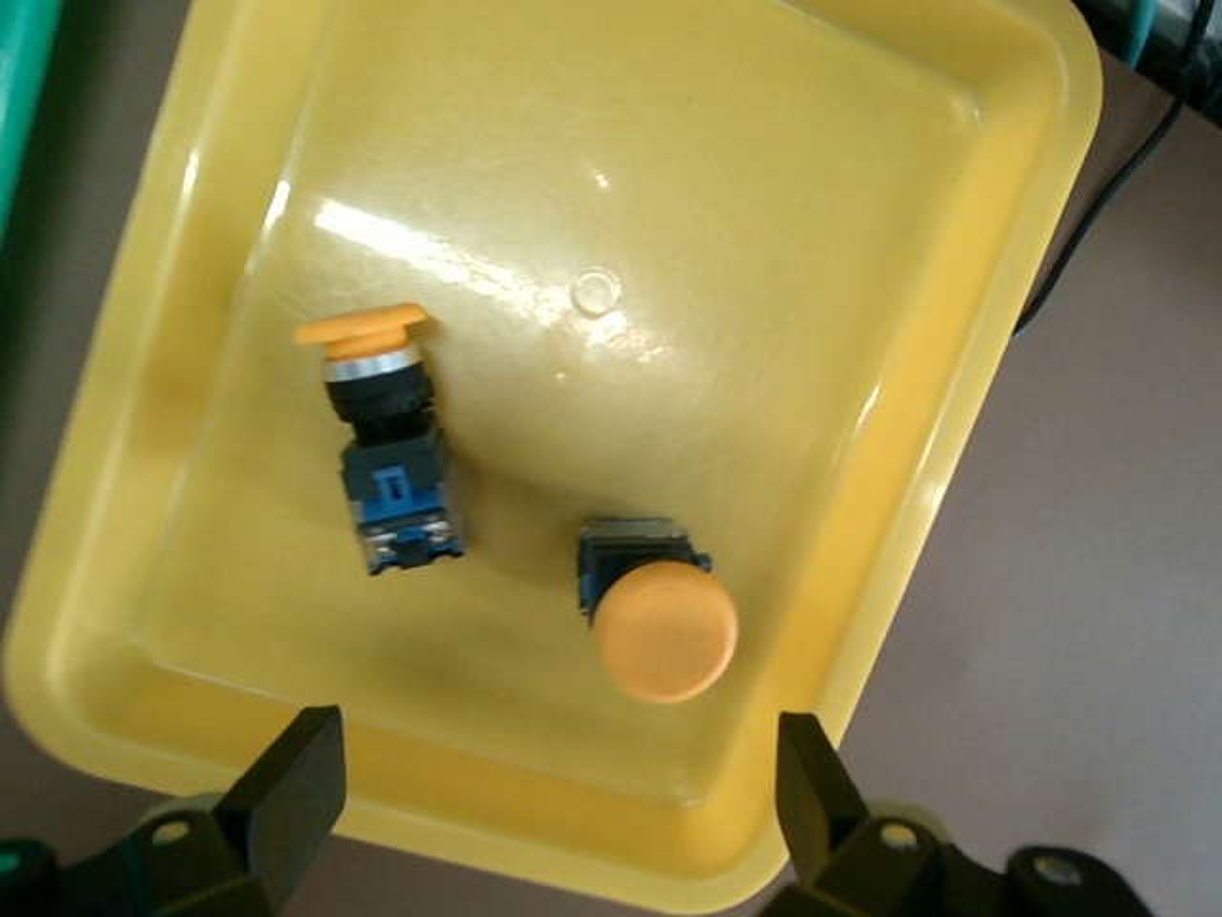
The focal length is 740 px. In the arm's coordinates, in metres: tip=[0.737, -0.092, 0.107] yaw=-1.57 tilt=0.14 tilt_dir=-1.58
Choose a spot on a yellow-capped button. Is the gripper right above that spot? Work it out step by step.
Yellow-capped button: at (663, 621)
Going straight down, the gripper lands at: (544, 597)
Gap right in the picture ≈ 0.028 m
Gap up in the picture ≈ 0.014 m (measured in the arm's xy plane; from this camera angle, the point appears below the landing spot)
Picture right, in the arm's axes = (cos(yaw), sin(yaw)) = (cos(-1.57), sin(-1.57)) = (0.001, -1.000)
Picture up, in the arm's axes = (-sin(yaw), cos(yaw)) = (1.000, 0.001)
Move = gap right × picture right + gap up × picture up = 0.028 × (0.001, -1.000) + 0.014 × (1.000, 0.001) = (0.014, -0.028) m
New position = tip + move = (0.737, -0.092) + (0.014, -0.028) = (0.751, -0.120) m
Length of the move = √(0.014² + (-0.028)²) = 0.031 m
Lined up (within 0.02 m)? 0.031 ≥ 0.02, so no
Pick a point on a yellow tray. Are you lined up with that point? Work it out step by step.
Yellow tray: at (816, 190)
Going straight down, the gripper lands at: (544, 597)
Gap right in the picture ≈ 0.097 m
Gap up in the picture ≈ 0.141 m
Picture right, in the arm's axes = (cos(yaw), sin(yaw)) = (cos(-1.57), sin(-1.57)) = (0.001, -1.000)
Picture up, in the arm's axes = (-sin(yaw), cos(yaw)) = (1.000, 0.001)
Move = gap right × picture right + gap up × picture up = 0.097 × (0.001, -1.000) + 0.141 × (1.000, 0.001) = (0.141, -0.097) m
New position = tip + move = (0.737, -0.092) + (0.141, -0.097) = (0.878, -0.189) m
Length of the move = √(0.141² + (-0.097)²) = 0.171 m
Lined up (within 0.02 m)? 0.171 ≥ 0.02, so no
